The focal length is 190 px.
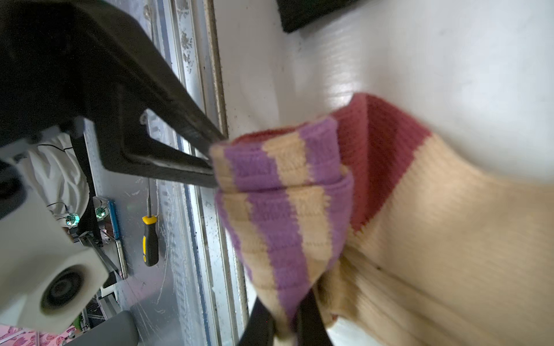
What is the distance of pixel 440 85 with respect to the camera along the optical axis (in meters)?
0.064

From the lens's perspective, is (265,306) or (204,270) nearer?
(265,306)

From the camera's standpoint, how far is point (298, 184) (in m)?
0.057

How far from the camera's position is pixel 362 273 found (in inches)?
3.36

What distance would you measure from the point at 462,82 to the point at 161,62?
0.355 ft

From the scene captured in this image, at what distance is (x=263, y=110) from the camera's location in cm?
11.5

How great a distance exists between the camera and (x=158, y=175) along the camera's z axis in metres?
0.100

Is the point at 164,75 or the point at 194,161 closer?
the point at 164,75

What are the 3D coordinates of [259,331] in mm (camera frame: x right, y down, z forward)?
(-8, 46, 59)

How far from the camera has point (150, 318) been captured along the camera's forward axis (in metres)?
0.336

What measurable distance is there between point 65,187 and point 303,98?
3.210 feet

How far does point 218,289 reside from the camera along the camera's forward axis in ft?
0.575

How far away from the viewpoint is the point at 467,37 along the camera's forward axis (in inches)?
2.29

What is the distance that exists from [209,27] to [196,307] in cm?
24.1

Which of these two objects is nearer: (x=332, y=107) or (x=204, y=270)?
(x=332, y=107)

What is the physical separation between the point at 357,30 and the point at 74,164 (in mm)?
998

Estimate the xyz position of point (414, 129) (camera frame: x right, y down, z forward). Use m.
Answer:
(0.043, -0.012, 0.065)

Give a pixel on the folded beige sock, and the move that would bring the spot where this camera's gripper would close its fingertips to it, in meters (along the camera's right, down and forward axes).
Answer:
(434, 240), offset (0.052, -0.028, -0.029)
